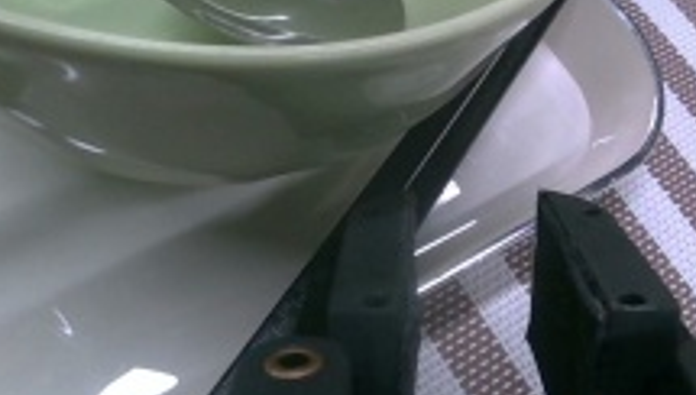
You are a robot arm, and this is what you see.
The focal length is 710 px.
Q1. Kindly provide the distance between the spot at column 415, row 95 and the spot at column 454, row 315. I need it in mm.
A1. 59 mm

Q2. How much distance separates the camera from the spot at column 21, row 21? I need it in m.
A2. 0.065 m

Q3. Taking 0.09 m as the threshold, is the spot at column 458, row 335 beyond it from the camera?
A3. yes

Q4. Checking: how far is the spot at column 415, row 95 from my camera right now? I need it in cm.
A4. 8.7 cm

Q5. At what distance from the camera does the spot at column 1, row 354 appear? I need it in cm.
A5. 11.6 cm

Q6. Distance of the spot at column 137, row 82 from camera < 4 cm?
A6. no

